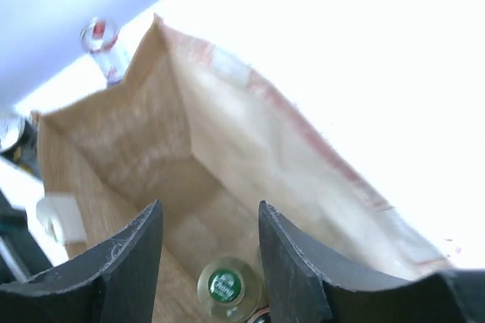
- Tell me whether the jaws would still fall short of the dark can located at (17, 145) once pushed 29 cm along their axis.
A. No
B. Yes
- A. No
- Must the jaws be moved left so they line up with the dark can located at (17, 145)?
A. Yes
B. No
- A. Yes
